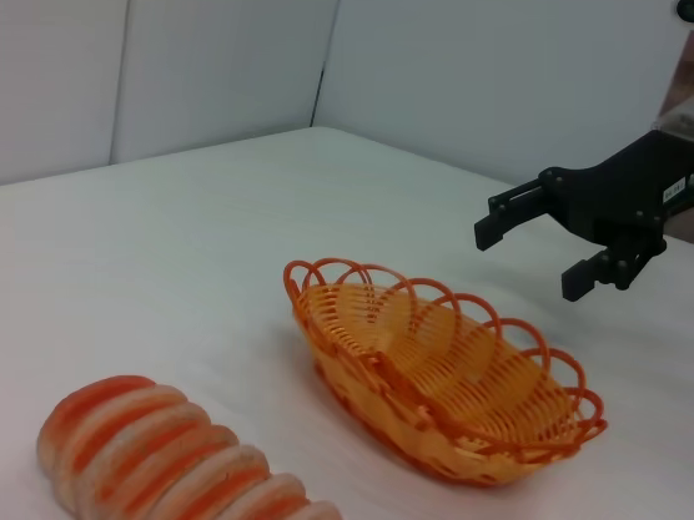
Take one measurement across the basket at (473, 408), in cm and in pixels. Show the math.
Physical span ≈ 14.5 cm
Edges: (292, 302), (578, 450)
Span in pixels = √((578 - 292)² + (450 - 302)²) = 322 px
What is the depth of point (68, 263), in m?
0.463
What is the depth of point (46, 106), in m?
0.568
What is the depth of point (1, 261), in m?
0.449
